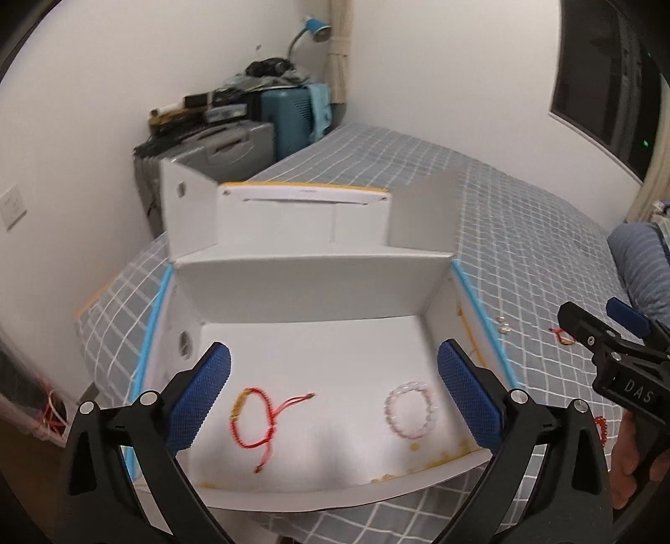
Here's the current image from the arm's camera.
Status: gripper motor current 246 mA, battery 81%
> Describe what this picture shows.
An open white box holding a red string bracelet and a pale beaded bracelet sits on a bed with a grey checked cover, with black gripper fingers in front and suitcases behind.
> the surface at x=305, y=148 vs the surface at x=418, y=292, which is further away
surface at x=305, y=148
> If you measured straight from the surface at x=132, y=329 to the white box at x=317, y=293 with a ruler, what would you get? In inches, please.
11.3
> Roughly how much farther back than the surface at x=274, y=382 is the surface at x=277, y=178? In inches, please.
16.9
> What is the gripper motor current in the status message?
246 mA
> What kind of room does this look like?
A bedroom
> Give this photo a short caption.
Two bracelets in an open box
